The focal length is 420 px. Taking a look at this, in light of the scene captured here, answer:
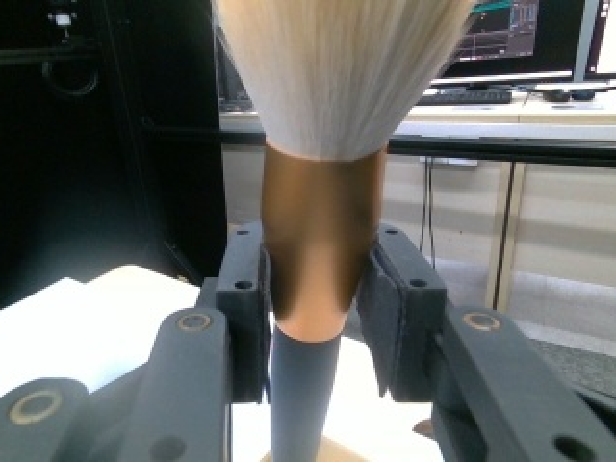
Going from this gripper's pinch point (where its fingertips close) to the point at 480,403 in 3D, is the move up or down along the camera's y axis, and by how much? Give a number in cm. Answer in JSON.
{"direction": "down", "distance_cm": 1.7}

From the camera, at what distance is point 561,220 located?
50.05 inches

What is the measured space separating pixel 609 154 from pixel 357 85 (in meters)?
0.925

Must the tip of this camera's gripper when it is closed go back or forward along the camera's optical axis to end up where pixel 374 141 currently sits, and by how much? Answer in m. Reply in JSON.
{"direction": "back", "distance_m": 0.033}

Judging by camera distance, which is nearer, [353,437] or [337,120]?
[337,120]

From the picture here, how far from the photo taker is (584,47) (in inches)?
56.52

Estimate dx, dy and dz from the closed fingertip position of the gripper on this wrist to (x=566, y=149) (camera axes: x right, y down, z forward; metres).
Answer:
(0.496, -0.164, 0.725)

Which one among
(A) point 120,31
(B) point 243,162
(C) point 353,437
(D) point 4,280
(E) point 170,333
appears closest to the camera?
(E) point 170,333

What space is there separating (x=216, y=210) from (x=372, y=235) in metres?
1.349

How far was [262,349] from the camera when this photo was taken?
8.0 centimetres

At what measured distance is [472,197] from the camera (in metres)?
1.357

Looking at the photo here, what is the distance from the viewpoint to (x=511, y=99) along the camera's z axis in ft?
4.599

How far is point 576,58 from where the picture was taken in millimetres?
1450

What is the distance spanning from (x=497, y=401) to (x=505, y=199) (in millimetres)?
1392

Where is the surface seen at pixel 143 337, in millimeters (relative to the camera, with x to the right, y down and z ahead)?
(-187, 122, 463)

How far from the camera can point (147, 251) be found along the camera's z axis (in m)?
1.641

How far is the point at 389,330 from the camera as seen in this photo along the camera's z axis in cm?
8.0

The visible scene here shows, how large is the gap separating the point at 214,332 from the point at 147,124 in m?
1.547

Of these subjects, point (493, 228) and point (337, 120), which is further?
point (493, 228)

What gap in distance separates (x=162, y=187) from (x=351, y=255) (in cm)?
150.7

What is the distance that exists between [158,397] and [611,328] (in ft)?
5.488

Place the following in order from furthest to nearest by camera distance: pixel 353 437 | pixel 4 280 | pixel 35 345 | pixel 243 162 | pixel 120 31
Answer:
pixel 243 162
pixel 120 31
pixel 4 280
pixel 35 345
pixel 353 437

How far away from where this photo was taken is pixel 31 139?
4.130ft

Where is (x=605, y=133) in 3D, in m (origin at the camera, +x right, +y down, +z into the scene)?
(0.676, -0.222, 0.998)

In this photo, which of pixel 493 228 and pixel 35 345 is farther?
pixel 493 228

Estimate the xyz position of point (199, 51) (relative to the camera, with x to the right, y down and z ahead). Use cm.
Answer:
(-34.2, -56.4, 128.5)

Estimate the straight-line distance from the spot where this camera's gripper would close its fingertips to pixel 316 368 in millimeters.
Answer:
31
